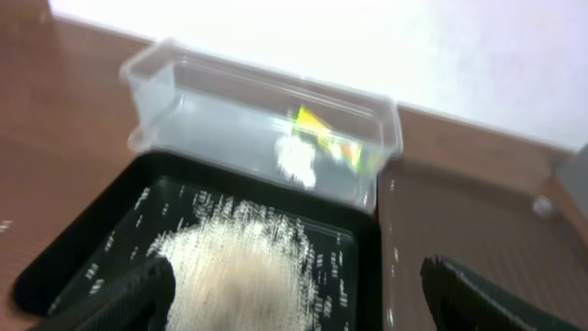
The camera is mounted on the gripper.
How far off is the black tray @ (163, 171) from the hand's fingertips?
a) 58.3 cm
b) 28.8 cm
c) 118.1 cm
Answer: b) 28.8 cm
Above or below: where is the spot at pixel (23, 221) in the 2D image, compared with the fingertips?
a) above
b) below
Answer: a) above
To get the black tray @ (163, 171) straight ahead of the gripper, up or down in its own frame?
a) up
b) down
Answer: b) down
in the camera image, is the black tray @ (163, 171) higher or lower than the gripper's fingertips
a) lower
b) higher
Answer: b) higher
